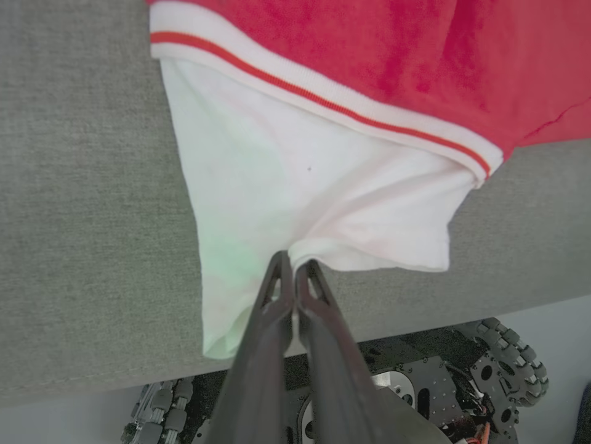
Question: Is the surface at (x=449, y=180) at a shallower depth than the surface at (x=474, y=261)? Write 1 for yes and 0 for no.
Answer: 1

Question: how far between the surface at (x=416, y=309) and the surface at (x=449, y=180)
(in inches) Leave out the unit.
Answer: 3

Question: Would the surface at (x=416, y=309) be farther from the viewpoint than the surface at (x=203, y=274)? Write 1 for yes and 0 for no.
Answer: 1

